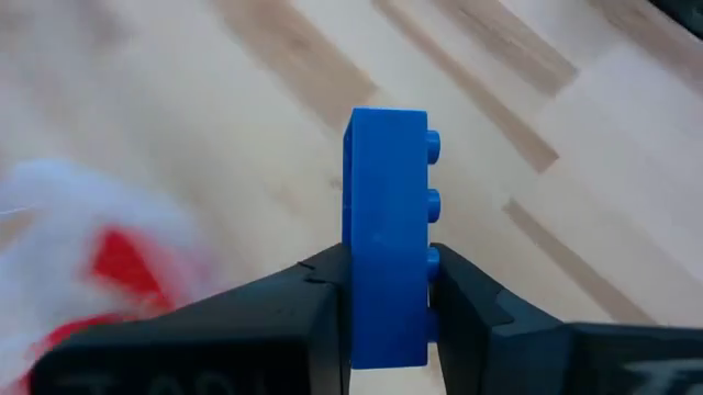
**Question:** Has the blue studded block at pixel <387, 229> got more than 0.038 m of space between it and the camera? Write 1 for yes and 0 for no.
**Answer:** 1

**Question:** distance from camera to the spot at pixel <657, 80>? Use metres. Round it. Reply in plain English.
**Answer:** The camera is separated from the spot at pixel <657, 80> by 0.19 m.

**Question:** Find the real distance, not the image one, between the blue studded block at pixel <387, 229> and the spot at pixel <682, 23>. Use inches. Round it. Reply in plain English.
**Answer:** Between the blue studded block at pixel <387, 229> and the spot at pixel <682, 23>, the distance is 9 in.

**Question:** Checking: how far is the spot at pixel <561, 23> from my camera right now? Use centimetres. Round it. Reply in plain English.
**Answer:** The spot at pixel <561, 23> is at a depth of 20 cm.

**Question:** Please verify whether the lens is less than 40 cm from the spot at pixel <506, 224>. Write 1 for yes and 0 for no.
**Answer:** 1

